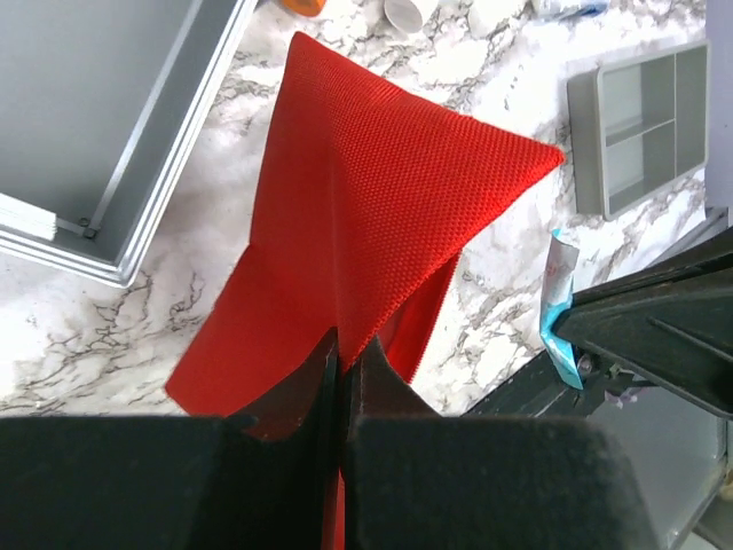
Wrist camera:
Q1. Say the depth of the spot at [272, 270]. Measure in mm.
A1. 203 mm.

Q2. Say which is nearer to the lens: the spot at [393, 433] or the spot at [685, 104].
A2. The spot at [393, 433].

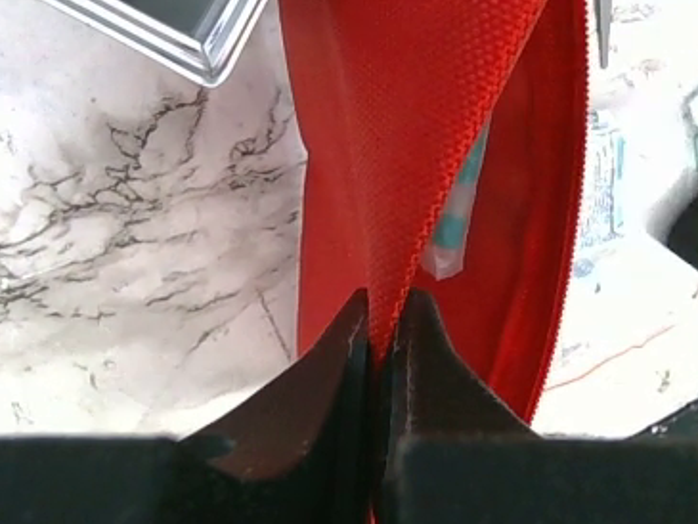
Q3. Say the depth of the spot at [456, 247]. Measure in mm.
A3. 161 mm.

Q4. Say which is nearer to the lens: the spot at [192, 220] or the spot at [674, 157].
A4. The spot at [192, 220].

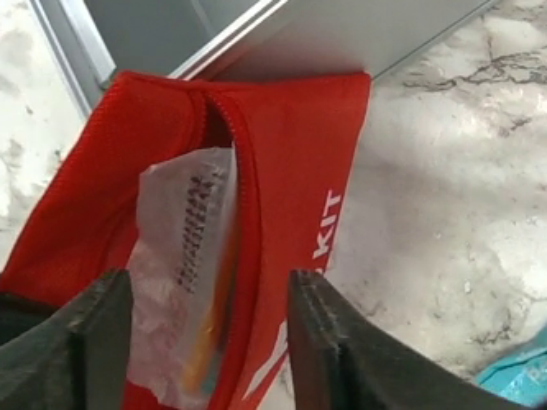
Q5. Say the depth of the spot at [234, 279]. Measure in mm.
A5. 173 mm.

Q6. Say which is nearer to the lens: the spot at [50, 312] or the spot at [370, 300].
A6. The spot at [50, 312].

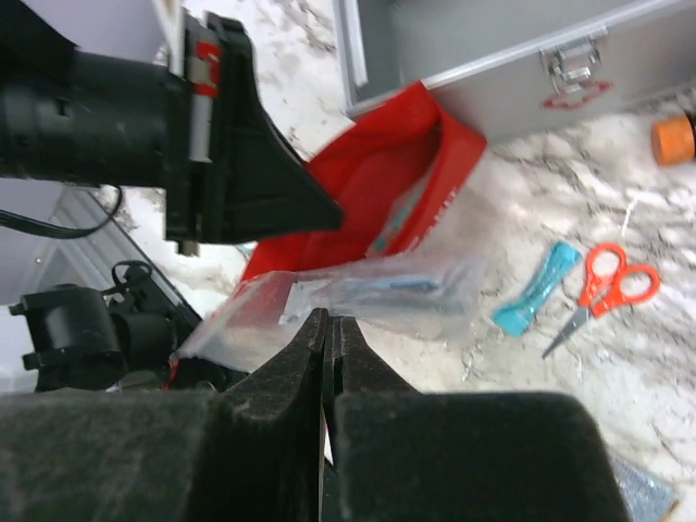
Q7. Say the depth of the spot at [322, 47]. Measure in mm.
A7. 412 mm.

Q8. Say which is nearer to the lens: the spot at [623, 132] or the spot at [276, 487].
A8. The spot at [276, 487].

